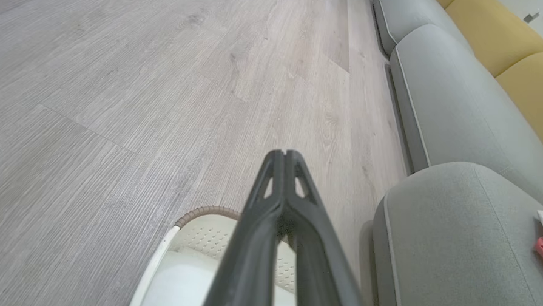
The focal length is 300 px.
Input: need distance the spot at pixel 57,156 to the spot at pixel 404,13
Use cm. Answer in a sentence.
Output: The distance is about 190.8 centimetres.
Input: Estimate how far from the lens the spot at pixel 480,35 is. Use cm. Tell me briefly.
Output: Looks like 189.8 centimetres.
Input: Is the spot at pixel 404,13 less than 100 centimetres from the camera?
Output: Nope
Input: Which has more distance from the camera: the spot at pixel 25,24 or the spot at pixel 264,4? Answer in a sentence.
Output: The spot at pixel 264,4 is further away.
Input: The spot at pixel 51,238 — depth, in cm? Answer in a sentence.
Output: I'd estimate 44.5 centimetres.
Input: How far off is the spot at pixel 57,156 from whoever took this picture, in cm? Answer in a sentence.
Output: I'd estimate 50.4 centimetres.
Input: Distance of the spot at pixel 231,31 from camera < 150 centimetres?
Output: Yep
